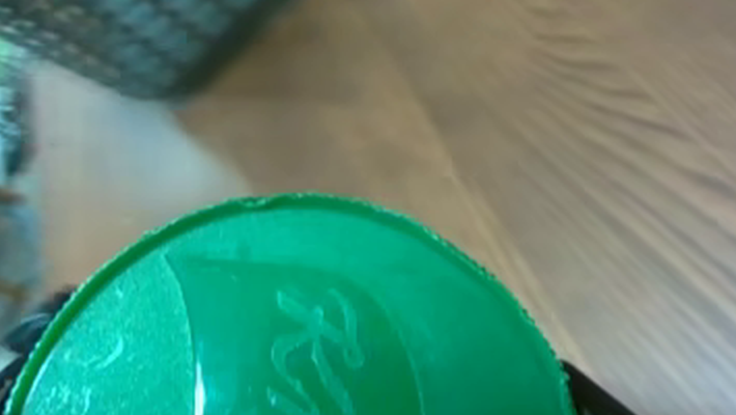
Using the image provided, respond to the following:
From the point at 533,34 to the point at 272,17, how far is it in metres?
0.27

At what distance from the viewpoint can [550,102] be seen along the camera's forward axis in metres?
0.46

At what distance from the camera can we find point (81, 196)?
699 mm

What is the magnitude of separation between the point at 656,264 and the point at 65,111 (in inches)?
26.68

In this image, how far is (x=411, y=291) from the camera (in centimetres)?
7.6

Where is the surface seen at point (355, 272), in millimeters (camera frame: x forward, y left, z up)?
(76, 2, -7)

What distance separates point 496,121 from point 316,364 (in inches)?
16.51

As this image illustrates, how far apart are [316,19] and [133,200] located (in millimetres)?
250

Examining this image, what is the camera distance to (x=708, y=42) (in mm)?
419

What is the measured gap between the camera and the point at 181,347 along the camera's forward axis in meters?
0.07

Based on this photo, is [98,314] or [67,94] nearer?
[98,314]

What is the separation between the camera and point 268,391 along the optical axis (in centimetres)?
7.1

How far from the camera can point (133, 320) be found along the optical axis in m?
0.07

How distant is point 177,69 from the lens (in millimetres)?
615

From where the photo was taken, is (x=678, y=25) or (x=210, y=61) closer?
(x=678, y=25)

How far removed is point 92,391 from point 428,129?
44.2 centimetres

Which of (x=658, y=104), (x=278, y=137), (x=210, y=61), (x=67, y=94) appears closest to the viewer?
(x=658, y=104)

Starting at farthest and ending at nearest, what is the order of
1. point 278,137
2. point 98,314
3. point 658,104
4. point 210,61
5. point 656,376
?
point 210,61 > point 278,137 > point 658,104 > point 656,376 > point 98,314

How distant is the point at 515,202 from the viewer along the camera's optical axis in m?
0.45

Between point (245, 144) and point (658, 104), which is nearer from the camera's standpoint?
point (658, 104)

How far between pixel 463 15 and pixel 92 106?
461 millimetres

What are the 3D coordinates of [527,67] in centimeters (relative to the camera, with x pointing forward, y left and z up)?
(47.7, -11.1, 9.9)

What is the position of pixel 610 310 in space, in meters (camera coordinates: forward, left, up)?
(0.393, -0.134, -0.056)
